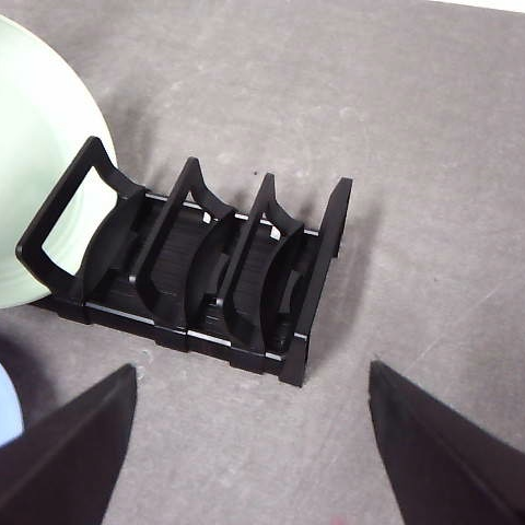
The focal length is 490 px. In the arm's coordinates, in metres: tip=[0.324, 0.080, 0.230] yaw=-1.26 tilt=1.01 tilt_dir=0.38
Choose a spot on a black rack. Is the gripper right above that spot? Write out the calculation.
Black rack: at (196, 276)
Where the gripper would land: (286, 522)
Gap right in the image ≈ -0.056 m
Gap up in the image ≈ 0.149 m
Image right, in the arm's axes = (cos(yaw), sin(yaw)) = (cos(-1.26), sin(-1.26)) = (0.306, -0.952)
Image up, in the arm's axes = (-sin(yaw), cos(yaw)) = (0.952, 0.306)
Move = gap right × image right + gap up × image up = -0.056 × (0.306, -0.952) + 0.149 × (0.952, 0.306) = (0.125, 0.099) m
New position = tip + move = (0.324, 0.080) + (0.125, 0.099) = (0.449, 0.179) m
Length of the move = √(0.125² + 0.099²) = 0.159 m
Lined up (within 0.02 m)? 0.159 ≥ 0.02, so no
